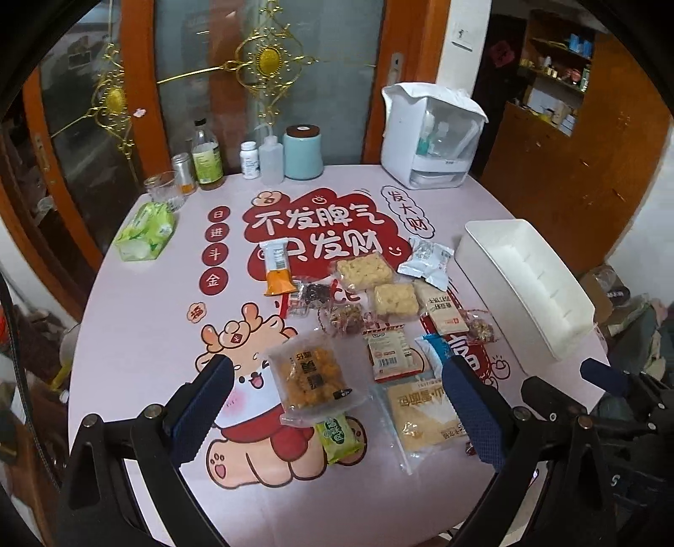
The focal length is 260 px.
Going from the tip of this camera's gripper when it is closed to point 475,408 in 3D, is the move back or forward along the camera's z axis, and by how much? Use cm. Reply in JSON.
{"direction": "back", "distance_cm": 5.4}

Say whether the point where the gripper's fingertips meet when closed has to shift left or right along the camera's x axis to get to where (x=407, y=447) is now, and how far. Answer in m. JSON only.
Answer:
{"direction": "right", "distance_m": 0.087}

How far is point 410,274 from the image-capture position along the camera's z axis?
431 millimetres

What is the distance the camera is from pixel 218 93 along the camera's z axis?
491 mm

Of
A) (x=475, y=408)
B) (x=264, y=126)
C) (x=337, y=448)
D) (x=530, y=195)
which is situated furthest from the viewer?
(x=530, y=195)

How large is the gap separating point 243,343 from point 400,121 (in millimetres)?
627

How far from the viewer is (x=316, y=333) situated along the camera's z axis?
1.127ft

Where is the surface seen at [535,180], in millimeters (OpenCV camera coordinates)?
(1601, -837, 1483)

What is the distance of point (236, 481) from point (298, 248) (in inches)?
15.91

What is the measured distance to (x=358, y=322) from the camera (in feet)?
1.240

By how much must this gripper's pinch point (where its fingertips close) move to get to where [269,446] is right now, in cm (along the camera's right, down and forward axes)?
(-8.1, 16.5, 13.9)

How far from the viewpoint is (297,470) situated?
25.3 centimetres

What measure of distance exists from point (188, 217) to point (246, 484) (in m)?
0.556

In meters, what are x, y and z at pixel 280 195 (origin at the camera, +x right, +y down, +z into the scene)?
(-0.133, -0.223, 0.603)

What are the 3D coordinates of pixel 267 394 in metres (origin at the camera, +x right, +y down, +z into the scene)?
(-0.089, 0.144, 0.313)

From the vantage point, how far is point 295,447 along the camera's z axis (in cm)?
27.2

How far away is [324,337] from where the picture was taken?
0.338m

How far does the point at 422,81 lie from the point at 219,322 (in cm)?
81.6

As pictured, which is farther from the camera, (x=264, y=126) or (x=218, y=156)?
(x=264, y=126)

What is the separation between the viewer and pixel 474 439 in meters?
0.073

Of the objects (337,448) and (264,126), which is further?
(264,126)

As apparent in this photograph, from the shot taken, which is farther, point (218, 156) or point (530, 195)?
point (530, 195)

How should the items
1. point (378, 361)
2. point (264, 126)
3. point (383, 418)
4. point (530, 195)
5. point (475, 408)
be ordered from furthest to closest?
point (530, 195), point (264, 126), point (378, 361), point (383, 418), point (475, 408)

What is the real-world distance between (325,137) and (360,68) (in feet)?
0.817

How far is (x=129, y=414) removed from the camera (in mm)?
254

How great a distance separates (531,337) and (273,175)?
2.210 feet

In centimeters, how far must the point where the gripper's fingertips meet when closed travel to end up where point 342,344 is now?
24.6
